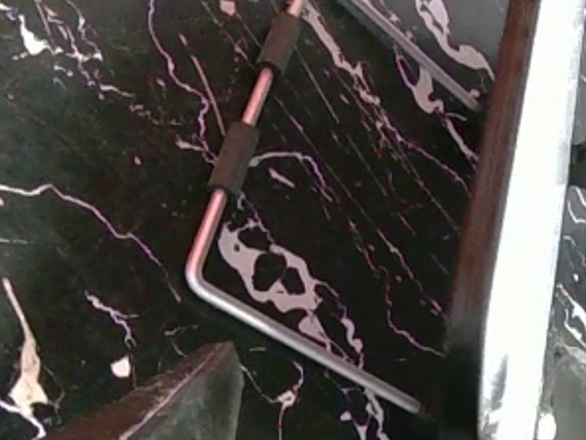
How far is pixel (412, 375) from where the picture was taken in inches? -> 11.5 inches.
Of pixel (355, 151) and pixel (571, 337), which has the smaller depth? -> Pixel (355, 151).
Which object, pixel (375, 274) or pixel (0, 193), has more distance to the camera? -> Pixel (375, 274).
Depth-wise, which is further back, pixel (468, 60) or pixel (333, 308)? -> Pixel (468, 60).
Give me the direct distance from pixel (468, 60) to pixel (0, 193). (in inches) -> 9.2 inches.
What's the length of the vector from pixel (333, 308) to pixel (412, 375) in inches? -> 1.8 inches.
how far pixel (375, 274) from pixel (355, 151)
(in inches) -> 2.0 inches.
